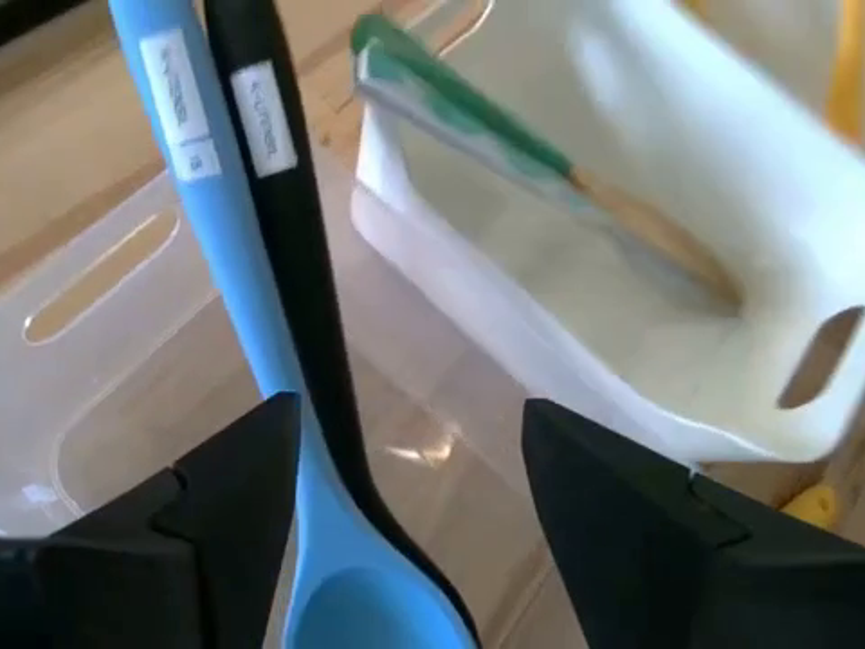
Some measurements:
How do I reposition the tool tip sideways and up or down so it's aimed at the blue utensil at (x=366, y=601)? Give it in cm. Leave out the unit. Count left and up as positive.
+0.8, -7.5
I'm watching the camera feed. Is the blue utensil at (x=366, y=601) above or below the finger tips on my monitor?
below
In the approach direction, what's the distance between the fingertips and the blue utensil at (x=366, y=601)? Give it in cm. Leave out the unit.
3.4
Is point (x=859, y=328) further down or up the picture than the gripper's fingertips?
up
